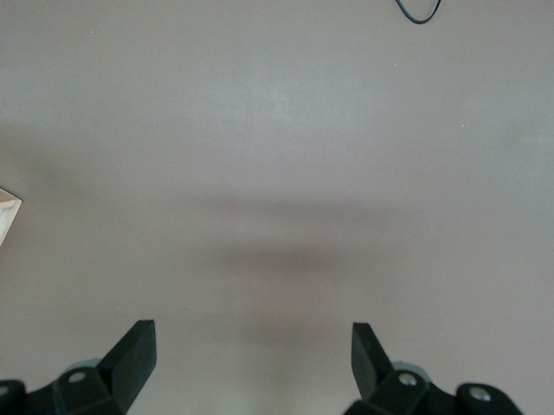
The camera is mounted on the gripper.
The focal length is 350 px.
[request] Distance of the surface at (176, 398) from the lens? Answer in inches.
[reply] 25.1
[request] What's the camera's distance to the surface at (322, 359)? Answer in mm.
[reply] 628
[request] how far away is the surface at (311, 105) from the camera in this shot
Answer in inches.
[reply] 21.3
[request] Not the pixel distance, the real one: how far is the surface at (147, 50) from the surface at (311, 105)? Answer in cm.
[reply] 26.4
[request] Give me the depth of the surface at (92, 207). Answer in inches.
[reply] 22.6
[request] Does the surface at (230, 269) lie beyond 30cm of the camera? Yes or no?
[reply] Yes
